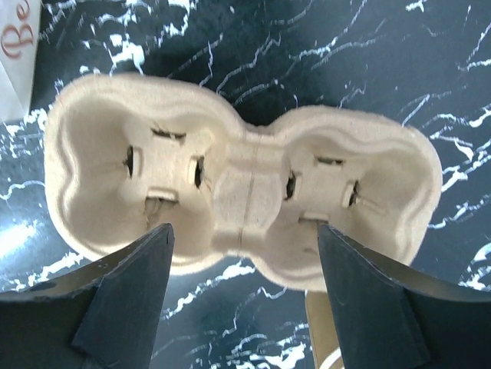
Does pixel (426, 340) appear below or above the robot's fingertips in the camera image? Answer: below
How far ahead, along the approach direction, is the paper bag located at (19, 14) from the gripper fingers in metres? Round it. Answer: 0.10
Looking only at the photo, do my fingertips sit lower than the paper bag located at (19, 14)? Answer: yes
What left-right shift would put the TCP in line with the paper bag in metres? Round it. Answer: left by 0.13
